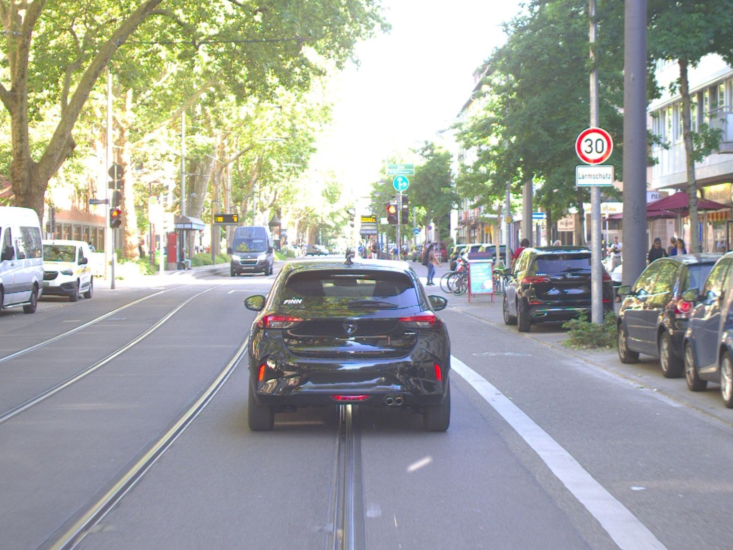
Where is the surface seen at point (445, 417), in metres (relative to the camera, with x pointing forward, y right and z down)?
(13.17, 0.64, 1.14)

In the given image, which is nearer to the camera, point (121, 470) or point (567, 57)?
point (121, 470)

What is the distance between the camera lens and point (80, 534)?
29.4ft

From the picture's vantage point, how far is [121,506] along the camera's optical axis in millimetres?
10035

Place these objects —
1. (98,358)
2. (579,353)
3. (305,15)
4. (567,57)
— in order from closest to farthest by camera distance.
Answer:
(98,358)
(579,353)
(567,57)
(305,15)

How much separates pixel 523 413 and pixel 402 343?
3.02 m

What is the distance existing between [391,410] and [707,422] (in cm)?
380

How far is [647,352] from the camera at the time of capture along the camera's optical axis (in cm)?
2180

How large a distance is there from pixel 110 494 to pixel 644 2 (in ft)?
51.3

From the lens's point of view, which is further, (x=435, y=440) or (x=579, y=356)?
(x=579, y=356)

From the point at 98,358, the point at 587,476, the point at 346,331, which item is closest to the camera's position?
the point at 587,476

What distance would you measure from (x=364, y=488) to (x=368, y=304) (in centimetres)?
273

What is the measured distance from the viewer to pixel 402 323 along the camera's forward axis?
42.5 ft

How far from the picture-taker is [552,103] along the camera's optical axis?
4469 cm

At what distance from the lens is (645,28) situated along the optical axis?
942 inches

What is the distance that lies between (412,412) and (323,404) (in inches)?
36.4

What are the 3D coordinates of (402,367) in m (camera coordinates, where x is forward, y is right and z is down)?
(12.83, 0.28, 0.72)

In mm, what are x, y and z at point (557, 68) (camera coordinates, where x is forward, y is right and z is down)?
(45421, 5314, -5711)

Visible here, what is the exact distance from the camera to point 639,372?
67.1 ft

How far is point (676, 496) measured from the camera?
34.4 feet

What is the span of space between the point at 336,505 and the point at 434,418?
11.3 ft

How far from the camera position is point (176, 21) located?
2552 inches

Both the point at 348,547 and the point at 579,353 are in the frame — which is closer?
the point at 348,547
